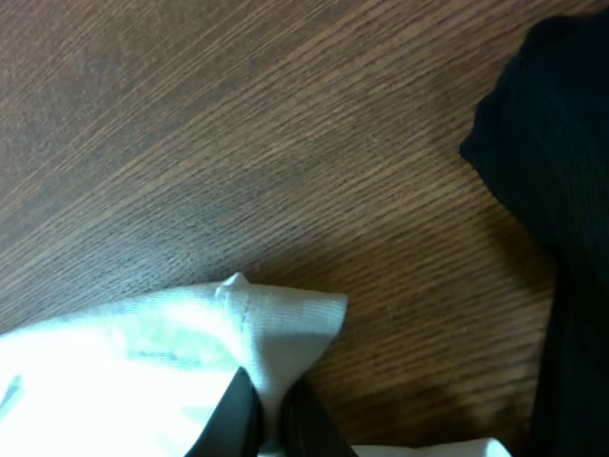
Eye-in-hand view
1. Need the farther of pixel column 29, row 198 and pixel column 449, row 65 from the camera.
Pixel column 29, row 198.
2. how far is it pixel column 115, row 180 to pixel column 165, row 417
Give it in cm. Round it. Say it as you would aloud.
Ten centimetres.
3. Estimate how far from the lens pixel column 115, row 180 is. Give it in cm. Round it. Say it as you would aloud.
Seventeen centimetres.
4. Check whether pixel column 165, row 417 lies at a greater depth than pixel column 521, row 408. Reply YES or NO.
YES.
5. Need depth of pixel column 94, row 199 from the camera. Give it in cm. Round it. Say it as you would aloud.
Eighteen centimetres.
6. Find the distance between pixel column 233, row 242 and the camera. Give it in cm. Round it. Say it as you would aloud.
Fifteen centimetres.
